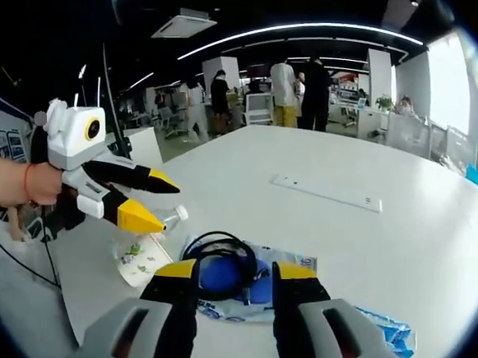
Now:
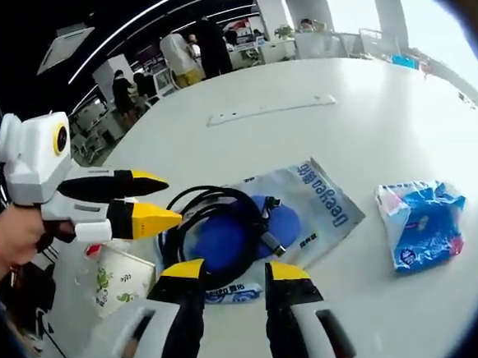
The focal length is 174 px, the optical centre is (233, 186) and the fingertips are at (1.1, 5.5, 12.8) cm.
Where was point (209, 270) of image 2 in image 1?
[203, 286]
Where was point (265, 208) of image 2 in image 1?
[260, 273]
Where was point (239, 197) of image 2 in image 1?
[249, 255]
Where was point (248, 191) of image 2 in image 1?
[258, 255]
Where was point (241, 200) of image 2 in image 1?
[248, 258]
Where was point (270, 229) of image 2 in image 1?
[254, 287]
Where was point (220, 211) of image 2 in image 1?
[231, 256]
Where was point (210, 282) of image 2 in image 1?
[203, 294]
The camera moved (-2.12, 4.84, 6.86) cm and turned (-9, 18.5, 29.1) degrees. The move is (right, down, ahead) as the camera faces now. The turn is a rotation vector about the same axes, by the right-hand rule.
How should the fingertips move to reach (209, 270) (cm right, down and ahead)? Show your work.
Match in image 1: (203, 286)
Lens distortion: too large to triangulate
Depth by eye: about 15.3 cm
Right of the camera: about -2.3 cm
Down from the camera: about 8.1 cm
From the fingertips = (right, down, depth) - fingertips = (-2.3, 8.1, 15.3) - (1.1, 5.5, 12.8) = (-3.4, 2.6, 2.5) cm
Between the fingers? no
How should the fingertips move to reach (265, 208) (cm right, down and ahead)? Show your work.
Match in image 1: (260, 273)
Lens distortion: too large to triangulate
Depth by eye: about 16.1 cm
Right of the camera = (x - centre x) * depth / focal length = (265 - 233) * 16.1 / 174 = 3.0 cm
Down from the camera = (y - centre y) * depth / focal length = (208 - 186) * 16.1 / 174 = 2.0 cm
From the fingertips = (right, down, depth) - fingertips = (3.0, 2.0, 16.1) - (1.1, 5.5, 12.8) = (1.9, -3.5, 3.3) cm
Between the fingers? no
